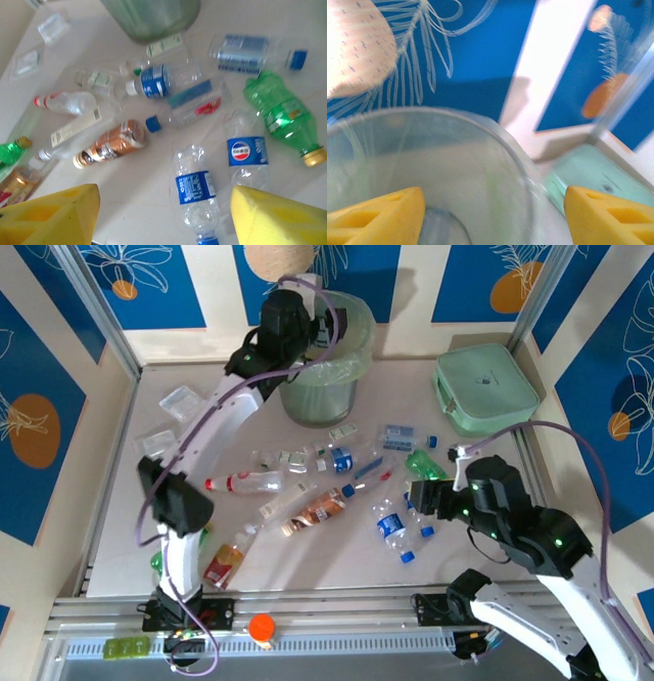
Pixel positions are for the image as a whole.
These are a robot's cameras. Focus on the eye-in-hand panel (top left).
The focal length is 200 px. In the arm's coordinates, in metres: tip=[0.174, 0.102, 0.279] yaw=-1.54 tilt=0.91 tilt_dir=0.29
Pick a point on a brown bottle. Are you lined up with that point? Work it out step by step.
Brown bottle: pixel (109, 144)
Going straight down, the gripper lands at: (213, 203)
Error right in the picture ≈ -0.176 m
Error up in the picture ≈ 0.101 m
Picture right, in the arm's axes = (cos(yaw), sin(yaw)) = (cos(-1.54), sin(-1.54)) = (0.031, -1.000)
Picture up, in the arm's axes = (-sin(yaw), cos(yaw)) = (1.000, 0.031)
Move = error right * picture right + error up * picture up = -0.176 * (0.031, -1.000) + 0.101 * (1.000, 0.031) = (0.096, 0.179) m
Goal = tip + move = (0.174, 0.102) + (0.096, 0.179) = (0.270, 0.281) m
Length of the move = sqrt(0.096^2 + 0.179^2) = 0.203 m
Lined up (within 0.02 m)? 0.203 >= 0.02, so no
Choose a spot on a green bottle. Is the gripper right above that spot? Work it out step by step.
Green bottle: pixel (278, 115)
Going straight down, the gripper lands at: (213, 203)
Error right in the picture ≈ 0.107 m
Error up in the picture ≈ 0.120 m
Picture right, in the arm's axes = (cos(yaw), sin(yaw)) = (cos(-1.54), sin(-1.54)) = (0.031, -1.000)
Picture up, in the arm's axes = (-sin(yaw), cos(yaw)) = (1.000, 0.031)
Move = error right * picture right + error up * picture up = 0.107 * (0.031, -1.000) + 0.120 * (1.000, 0.031) = (0.123, -0.103) m
Goal = tip + move = (0.174, 0.102) + (0.123, -0.103) = (0.297, -0.001) m
Length of the move = sqrt(0.123^2 + (-0.103)^2) = 0.160 m
Lined up (within 0.02 m)? 0.160 >= 0.02, so no
